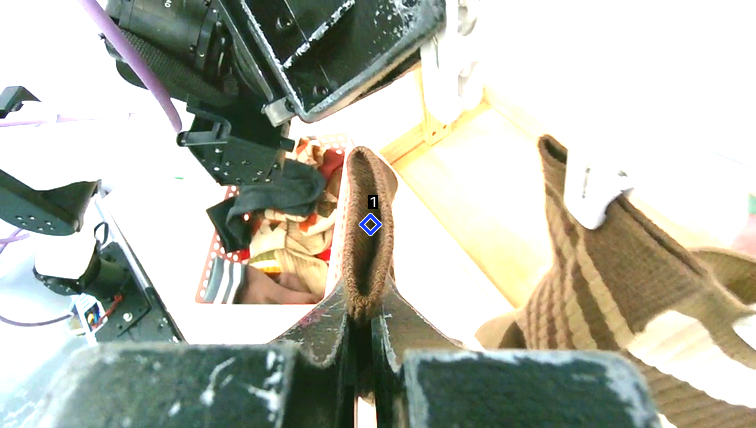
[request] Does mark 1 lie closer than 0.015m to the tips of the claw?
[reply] No
